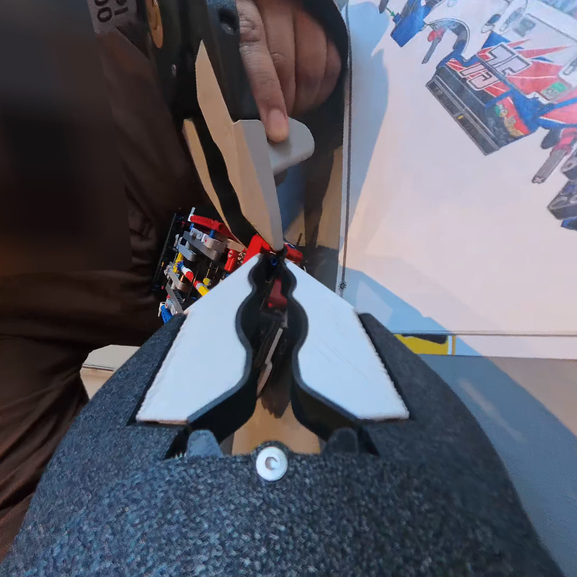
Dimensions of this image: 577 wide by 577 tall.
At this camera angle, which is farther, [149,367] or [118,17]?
[118,17]

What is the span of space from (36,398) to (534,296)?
1.345 ft

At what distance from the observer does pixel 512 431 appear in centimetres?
8.3

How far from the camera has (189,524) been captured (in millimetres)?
43

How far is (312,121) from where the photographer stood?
8.96 inches

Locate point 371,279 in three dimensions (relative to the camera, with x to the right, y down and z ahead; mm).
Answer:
(43, -4, 142)

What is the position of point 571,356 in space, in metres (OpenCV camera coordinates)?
(0.075, 0.018, 0.077)

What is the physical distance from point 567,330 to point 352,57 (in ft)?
0.655

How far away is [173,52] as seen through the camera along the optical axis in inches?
5.58

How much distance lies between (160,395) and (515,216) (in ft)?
0.402

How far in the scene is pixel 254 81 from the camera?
5.35 inches

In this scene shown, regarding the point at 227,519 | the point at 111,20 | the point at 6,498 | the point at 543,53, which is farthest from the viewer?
the point at 6,498

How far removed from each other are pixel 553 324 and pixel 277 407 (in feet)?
0.496

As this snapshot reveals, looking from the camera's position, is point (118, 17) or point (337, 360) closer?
point (337, 360)

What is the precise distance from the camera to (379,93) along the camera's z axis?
162mm

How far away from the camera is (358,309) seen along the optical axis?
0.145 meters

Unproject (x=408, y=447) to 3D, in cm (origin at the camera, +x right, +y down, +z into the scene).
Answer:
(2.5, 3.4, 5.9)

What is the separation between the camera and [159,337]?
8.4cm

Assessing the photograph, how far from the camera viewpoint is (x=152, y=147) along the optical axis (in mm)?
342

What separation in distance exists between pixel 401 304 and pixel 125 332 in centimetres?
38.0

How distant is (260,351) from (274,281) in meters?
0.040

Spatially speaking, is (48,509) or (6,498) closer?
(48,509)

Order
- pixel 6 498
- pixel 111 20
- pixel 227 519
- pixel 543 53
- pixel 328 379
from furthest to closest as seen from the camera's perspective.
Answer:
pixel 6 498 → pixel 111 20 → pixel 543 53 → pixel 328 379 → pixel 227 519
